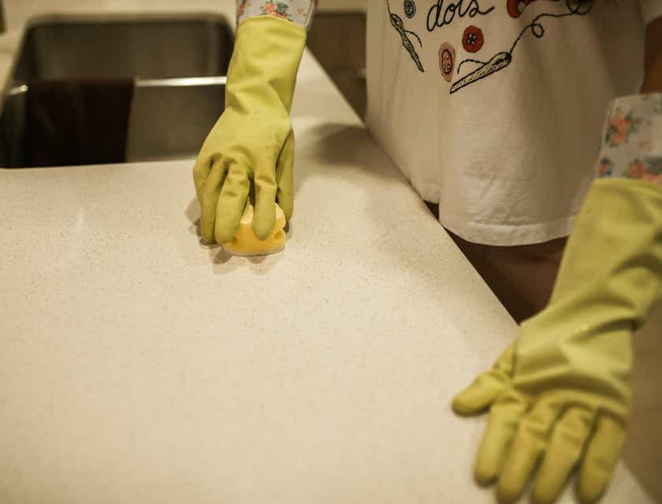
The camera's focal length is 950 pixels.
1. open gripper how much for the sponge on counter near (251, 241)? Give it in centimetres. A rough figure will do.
7
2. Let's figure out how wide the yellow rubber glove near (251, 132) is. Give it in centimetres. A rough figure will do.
9
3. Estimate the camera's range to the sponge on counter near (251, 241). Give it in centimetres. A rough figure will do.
105
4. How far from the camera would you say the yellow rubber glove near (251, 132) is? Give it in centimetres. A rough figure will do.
109
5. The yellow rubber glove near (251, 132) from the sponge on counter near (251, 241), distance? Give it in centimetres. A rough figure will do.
13
